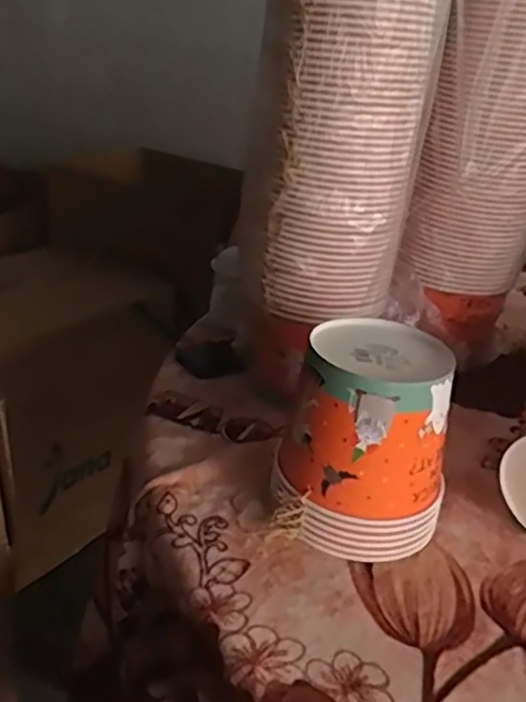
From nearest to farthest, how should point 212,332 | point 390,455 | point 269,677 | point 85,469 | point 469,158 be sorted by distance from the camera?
point 269,677
point 390,455
point 469,158
point 212,332
point 85,469

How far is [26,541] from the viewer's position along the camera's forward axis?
1488 mm

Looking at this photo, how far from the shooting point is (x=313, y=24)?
0.662m

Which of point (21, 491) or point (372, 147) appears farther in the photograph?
point (21, 491)

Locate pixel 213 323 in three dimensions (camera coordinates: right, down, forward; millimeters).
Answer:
(-72, -40, 1000)

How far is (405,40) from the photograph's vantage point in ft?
2.174

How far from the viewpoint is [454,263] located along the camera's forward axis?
914mm

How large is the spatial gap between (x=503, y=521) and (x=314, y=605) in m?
0.242

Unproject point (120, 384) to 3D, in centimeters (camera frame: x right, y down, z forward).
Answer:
(-32.6, 7.5, 156.2)

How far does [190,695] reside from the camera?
610 millimetres

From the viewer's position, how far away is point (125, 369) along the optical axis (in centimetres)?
155.5

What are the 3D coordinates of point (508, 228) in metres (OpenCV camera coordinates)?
(0.313, -0.158, 0.895)

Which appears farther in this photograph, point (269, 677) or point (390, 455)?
point (390, 455)

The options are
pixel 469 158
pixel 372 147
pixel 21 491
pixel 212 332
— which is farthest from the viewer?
pixel 21 491

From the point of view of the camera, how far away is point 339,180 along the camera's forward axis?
0.711m

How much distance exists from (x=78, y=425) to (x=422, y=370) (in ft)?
3.524

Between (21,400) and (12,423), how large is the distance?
51 millimetres

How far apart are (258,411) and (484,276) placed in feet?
1.174

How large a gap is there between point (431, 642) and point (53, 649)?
880 millimetres

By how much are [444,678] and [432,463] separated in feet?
0.566

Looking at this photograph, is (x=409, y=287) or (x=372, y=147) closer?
(x=372, y=147)

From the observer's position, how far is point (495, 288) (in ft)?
3.113

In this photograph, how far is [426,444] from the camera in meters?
0.617
